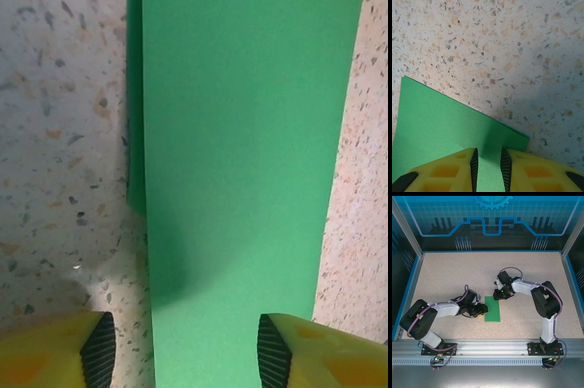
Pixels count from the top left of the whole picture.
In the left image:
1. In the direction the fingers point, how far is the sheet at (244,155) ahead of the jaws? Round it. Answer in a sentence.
The remaining forward travel before the fingers are even with the sheet at (244,155) is 4 cm.
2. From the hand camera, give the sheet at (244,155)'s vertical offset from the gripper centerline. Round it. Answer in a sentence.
In the wrist view, the vertical jog that puts the tool tip in line with the sheet at (244,155) is 3 cm up.
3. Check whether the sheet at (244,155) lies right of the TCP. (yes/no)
yes
